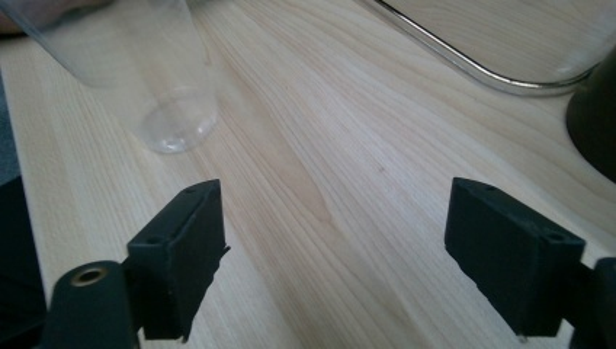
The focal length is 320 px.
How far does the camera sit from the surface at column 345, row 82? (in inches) 8 inches
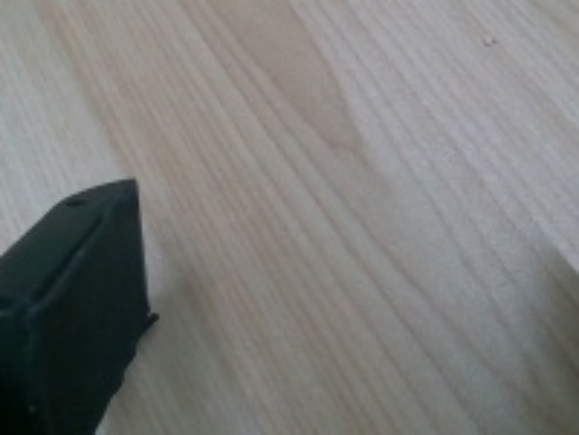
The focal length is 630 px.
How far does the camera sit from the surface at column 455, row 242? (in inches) 4 inches
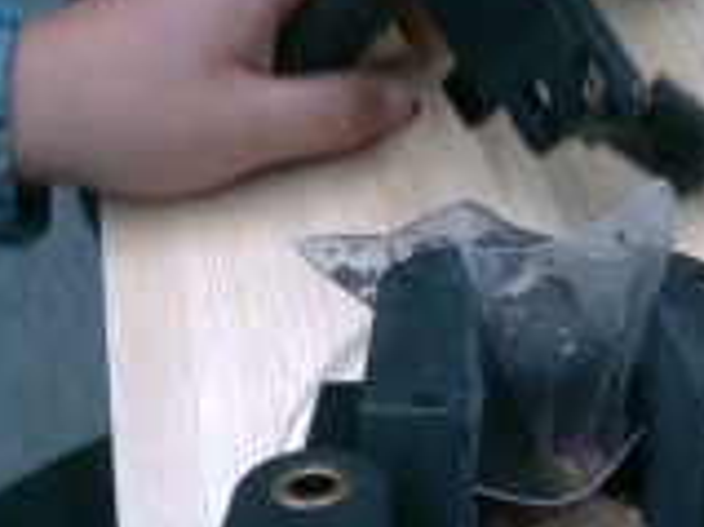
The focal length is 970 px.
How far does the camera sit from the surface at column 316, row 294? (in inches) 11 inches
